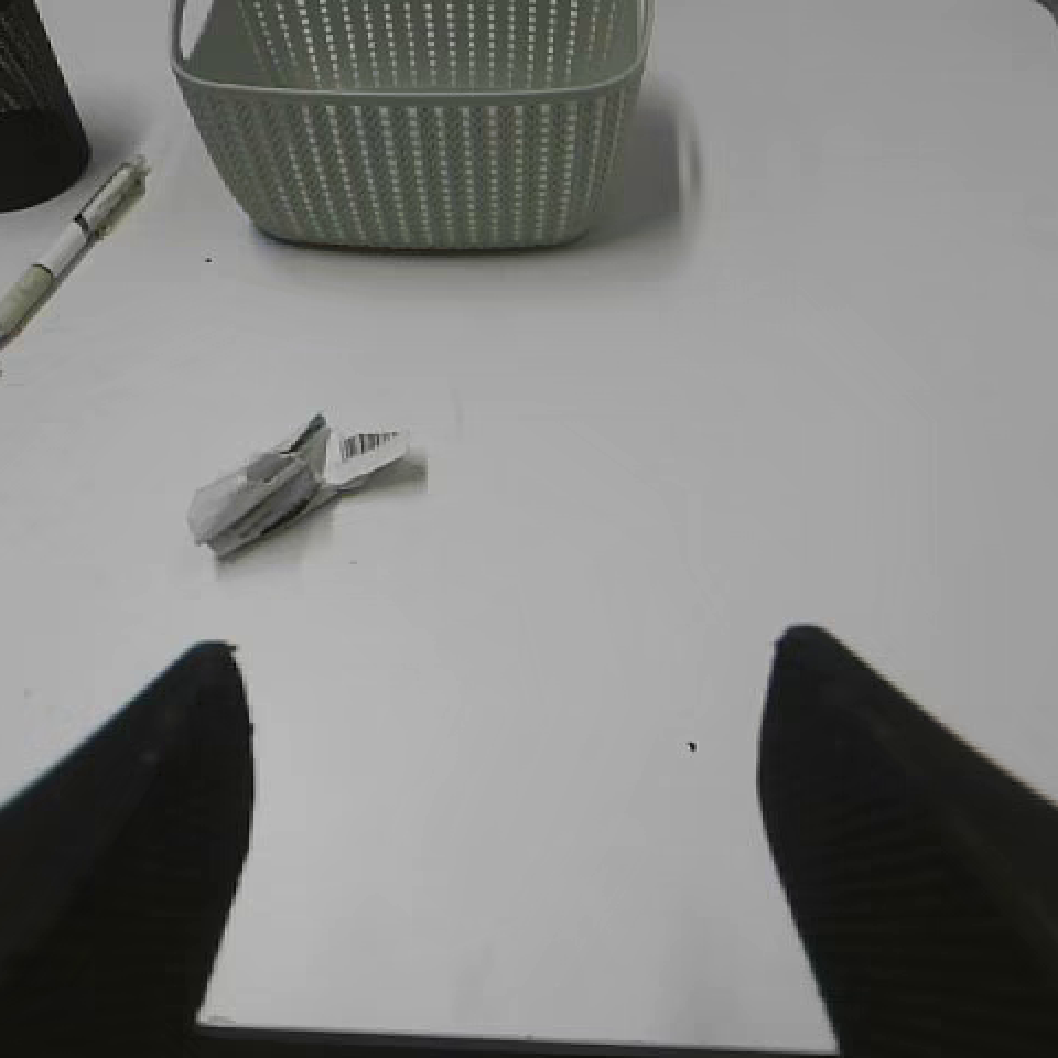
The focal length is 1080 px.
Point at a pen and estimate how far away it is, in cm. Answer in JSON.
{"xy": [89, 225], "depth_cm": 52.7}
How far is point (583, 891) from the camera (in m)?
0.328
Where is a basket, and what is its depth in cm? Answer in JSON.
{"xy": [364, 122], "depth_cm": 44.9}
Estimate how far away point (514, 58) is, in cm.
57.1
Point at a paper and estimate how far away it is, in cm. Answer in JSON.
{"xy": [320, 463], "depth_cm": 43.4}
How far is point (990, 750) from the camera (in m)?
0.351
